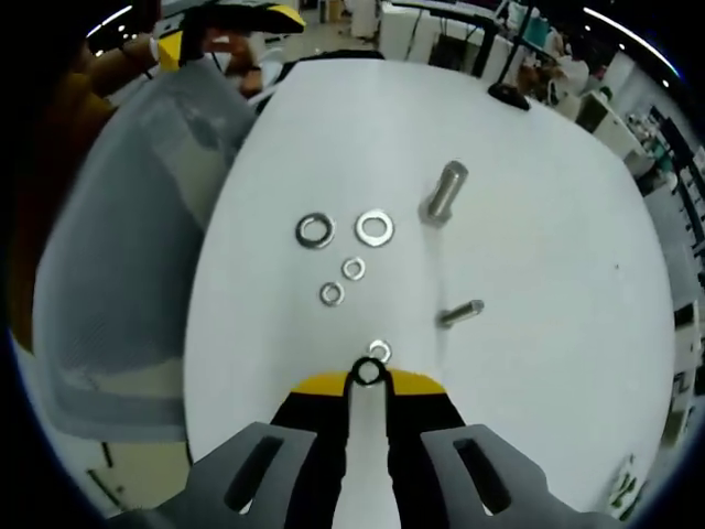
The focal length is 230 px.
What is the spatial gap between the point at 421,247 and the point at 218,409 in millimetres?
234

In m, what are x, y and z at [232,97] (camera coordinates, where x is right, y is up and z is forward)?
(-0.185, 0.247, 0.231)

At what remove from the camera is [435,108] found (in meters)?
0.288

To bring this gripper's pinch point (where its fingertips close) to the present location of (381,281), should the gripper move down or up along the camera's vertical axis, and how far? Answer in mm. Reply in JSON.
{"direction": "up", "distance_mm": 51}

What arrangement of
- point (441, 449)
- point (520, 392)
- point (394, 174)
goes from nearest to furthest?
point (441, 449) < point (520, 392) < point (394, 174)

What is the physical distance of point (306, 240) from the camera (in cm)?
20.1

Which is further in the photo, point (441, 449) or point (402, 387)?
point (402, 387)

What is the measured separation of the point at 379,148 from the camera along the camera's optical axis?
9.69 inches

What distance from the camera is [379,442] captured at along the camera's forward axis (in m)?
0.146

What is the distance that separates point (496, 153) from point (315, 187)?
24.9 cm

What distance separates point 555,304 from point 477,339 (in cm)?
11.4

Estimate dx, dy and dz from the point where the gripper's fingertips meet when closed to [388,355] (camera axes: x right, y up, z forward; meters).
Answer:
(0.017, -0.005, 0.046)

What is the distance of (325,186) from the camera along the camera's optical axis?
0.224 metres

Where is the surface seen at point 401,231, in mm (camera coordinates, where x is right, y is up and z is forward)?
(37, 33, 208)

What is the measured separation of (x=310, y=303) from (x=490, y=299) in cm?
15.9

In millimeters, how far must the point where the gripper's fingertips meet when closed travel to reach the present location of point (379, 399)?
52

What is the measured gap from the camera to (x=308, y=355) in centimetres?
17.0

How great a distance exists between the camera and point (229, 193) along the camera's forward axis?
0.732 feet

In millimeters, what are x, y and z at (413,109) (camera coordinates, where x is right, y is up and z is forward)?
(78, 236, 282)

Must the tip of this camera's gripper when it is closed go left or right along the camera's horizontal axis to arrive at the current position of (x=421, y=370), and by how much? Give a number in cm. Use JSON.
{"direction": "right", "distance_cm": 4.4}

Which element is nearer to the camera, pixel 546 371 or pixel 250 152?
pixel 546 371

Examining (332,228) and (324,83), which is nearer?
(332,228)

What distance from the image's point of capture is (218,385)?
0.156m

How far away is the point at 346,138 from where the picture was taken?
252mm

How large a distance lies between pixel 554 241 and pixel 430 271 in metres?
0.181

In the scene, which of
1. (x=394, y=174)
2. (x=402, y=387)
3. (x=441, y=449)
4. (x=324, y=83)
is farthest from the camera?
(x=324, y=83)

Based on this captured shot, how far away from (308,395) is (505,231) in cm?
23.5
